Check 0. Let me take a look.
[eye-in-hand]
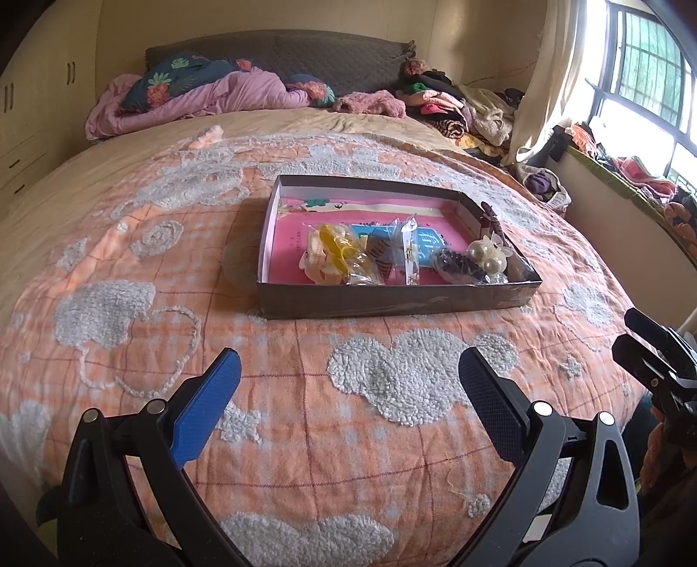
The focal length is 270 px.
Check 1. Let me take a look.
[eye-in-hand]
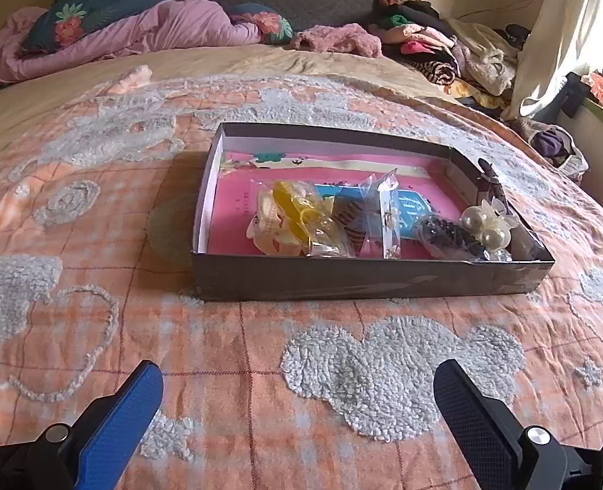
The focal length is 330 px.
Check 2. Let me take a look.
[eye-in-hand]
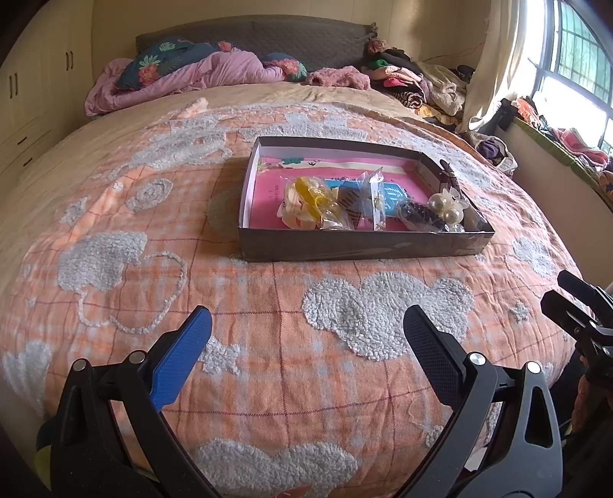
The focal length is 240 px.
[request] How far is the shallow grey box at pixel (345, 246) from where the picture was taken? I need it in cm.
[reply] 21.3
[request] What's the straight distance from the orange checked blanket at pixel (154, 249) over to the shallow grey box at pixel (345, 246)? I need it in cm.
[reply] 19.0
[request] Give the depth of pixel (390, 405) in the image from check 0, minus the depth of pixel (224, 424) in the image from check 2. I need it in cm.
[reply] 5.9
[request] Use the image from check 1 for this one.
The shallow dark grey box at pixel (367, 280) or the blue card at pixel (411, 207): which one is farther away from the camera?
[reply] blue card
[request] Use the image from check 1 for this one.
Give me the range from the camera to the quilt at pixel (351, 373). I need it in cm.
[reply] 18.7
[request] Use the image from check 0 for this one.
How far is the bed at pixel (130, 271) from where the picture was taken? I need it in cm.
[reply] 23.3
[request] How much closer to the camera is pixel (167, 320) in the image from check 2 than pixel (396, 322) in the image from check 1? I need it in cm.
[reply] 5.6
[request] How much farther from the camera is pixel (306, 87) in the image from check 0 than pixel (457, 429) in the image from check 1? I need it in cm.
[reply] 114.5
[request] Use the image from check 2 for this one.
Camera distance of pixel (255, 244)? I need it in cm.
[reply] 20.1
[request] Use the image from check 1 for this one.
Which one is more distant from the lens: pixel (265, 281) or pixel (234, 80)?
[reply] pixel (234, 80)
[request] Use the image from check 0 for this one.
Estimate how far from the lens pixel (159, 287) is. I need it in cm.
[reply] 21.4
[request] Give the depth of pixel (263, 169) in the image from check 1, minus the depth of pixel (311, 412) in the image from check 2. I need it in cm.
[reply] 22.0
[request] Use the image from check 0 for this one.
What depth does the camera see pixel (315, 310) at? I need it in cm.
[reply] 21.8
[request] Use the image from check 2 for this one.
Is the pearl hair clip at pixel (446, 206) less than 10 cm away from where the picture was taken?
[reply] nope
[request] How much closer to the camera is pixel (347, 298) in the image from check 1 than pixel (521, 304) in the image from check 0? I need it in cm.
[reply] 4.5
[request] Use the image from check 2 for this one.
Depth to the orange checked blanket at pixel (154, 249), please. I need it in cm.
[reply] 20.4
